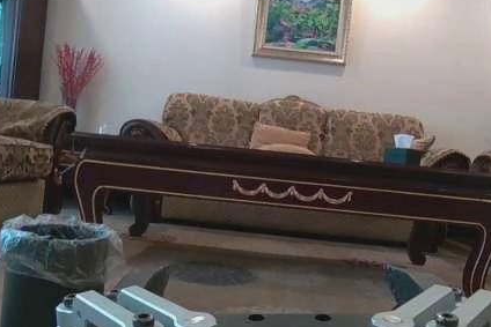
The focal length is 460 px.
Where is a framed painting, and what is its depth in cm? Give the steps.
Pixel: (303, 17)
Endpoints: (258, 17), (349, 26)
Span in pixels = √((349 - 258)² + (26 - 17)²) = 91 px
Real span ≈ 77.4 cm
Depth = focal length × real span / span in pixels = 460 × 77.4 / 91 = 391.3 cm
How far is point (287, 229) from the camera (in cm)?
293.0
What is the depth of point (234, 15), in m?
3.856
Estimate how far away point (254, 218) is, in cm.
293.1
